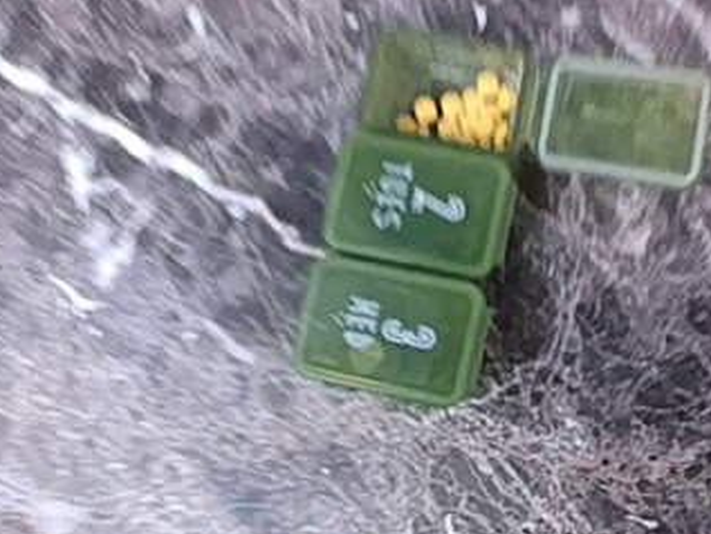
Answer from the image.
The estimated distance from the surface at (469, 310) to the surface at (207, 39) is 11.1 centimetres.
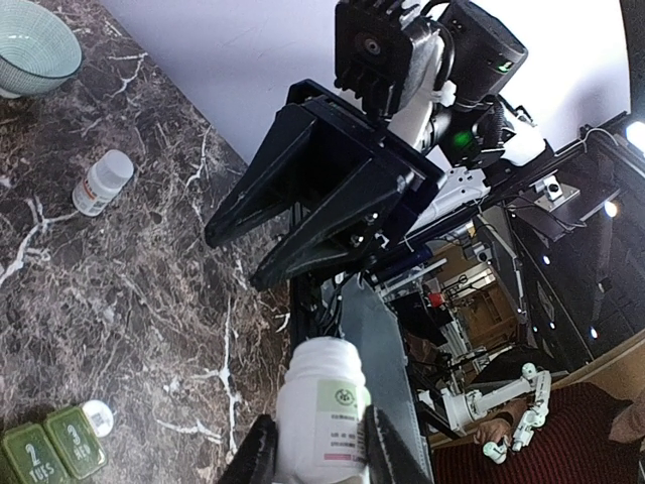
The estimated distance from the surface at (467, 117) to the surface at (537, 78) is 56.6 centimetres.
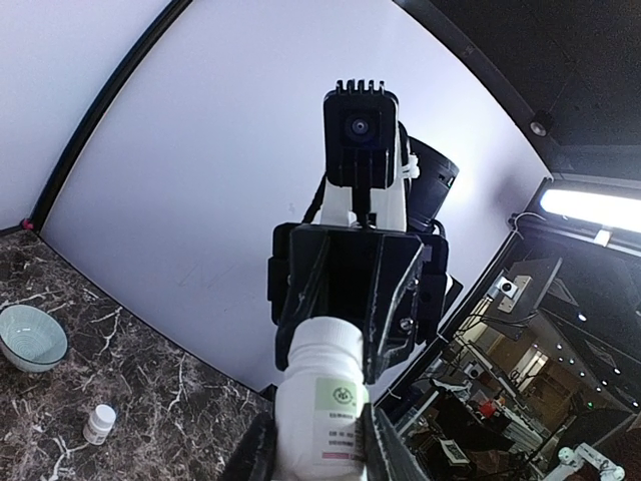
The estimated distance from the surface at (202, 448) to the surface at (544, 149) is 322.0 centimetres.
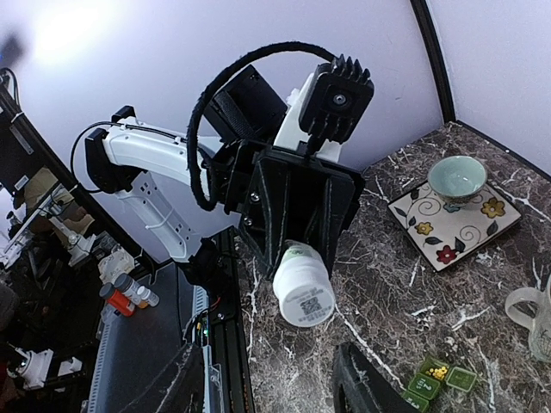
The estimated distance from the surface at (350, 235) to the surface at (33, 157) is 87.9 centimetres.
